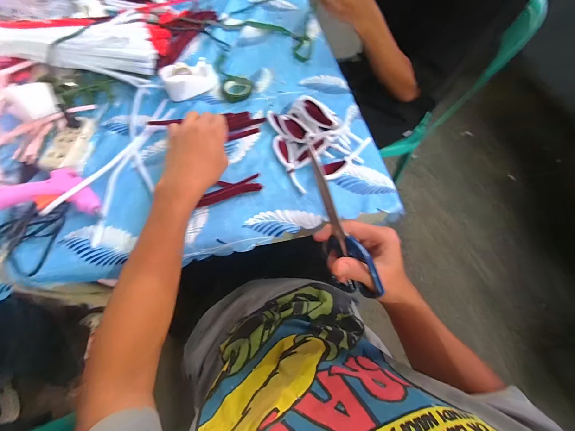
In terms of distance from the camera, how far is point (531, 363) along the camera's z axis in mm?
1037

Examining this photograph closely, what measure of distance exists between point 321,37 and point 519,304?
1.190 metres

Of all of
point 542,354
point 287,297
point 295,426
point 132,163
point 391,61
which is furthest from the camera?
point 542,354

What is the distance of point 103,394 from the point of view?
0.270 meters

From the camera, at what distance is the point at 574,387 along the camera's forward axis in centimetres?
94.4

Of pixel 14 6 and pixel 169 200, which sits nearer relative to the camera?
pixel 169 200

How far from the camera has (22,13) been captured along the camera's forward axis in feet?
1.782

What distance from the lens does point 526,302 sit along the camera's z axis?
1.000 meters

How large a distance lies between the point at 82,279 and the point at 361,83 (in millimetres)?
850

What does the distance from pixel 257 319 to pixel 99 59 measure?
1.906ft

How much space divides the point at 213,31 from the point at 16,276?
0.610 meters

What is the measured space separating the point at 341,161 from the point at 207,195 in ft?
0.757

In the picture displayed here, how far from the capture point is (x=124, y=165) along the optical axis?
1.419 feet

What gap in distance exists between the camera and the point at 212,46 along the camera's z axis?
586mm

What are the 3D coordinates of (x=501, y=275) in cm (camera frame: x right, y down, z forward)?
(86.7, 24.4, 106.0)

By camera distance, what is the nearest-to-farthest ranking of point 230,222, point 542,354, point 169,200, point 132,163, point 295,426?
point 295,426 → point 169,200 → point 230,222 → point 132,163 → point 542,354

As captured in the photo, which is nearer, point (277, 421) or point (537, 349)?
point (277, 421)

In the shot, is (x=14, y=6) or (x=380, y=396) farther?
(x=14, y=6)

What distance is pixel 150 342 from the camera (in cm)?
31.3

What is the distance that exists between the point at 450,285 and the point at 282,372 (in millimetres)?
932

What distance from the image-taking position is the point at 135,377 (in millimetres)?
293

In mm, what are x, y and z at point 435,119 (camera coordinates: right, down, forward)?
(456, -297, 805)

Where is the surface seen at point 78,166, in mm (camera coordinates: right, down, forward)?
(-350, -82, 431)
